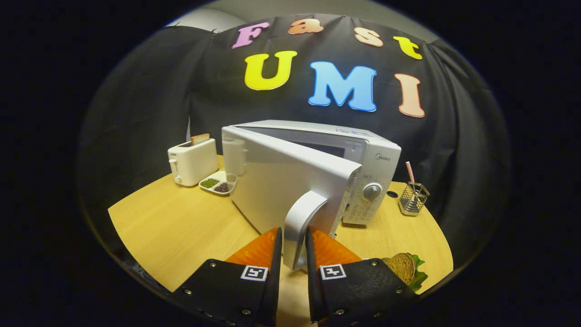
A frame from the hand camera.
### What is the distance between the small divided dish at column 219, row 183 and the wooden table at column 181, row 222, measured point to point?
Close to 24.6 centimetres.

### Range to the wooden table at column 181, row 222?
Close to 30.4 centimetres.

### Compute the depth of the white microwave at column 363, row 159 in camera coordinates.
Around 26.3 centimetres.

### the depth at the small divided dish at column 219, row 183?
Approximately 52.2 centimetres.

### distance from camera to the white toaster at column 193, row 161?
Looks like 47.5 centimetres.

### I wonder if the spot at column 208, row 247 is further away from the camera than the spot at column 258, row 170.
Yep.

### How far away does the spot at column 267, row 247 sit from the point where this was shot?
9.9 centimetres.

